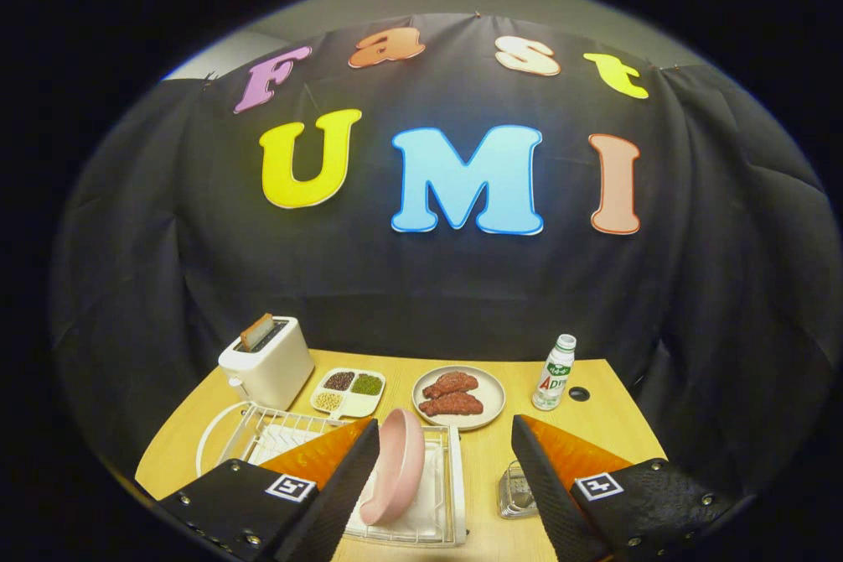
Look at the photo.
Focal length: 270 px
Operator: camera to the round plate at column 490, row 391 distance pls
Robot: I'd say 23.1 in.
